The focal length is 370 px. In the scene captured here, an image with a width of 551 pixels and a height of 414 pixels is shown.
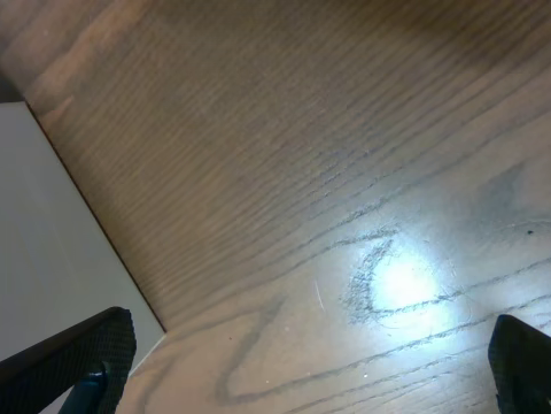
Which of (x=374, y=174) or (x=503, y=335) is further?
(x=374, y=174)

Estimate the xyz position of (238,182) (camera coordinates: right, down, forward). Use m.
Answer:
(-0.022, -0.015, 0.225)

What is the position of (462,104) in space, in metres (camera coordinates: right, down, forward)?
(0.091, -0.050, 0.173)

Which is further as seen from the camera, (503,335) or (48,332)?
(48,332)

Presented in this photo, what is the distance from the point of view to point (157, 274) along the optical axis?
0.27 meters

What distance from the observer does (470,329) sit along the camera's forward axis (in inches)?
8.28

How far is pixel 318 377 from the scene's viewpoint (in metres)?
0.26

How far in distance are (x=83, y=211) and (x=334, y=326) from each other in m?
0.18

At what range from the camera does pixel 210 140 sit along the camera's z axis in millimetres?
222

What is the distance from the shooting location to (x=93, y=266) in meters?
0.25

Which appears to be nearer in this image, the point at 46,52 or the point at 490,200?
the point at 490,200

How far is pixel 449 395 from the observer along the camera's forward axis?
0.752 feet

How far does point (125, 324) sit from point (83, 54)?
0.19 metres

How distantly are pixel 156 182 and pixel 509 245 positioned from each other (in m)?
0.21

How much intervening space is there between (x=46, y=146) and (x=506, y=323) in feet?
0.90

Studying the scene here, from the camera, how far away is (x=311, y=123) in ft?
0.66

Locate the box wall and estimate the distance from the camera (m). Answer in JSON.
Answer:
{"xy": [12, 219], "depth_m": 0.219}

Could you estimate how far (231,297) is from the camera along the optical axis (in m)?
0.26
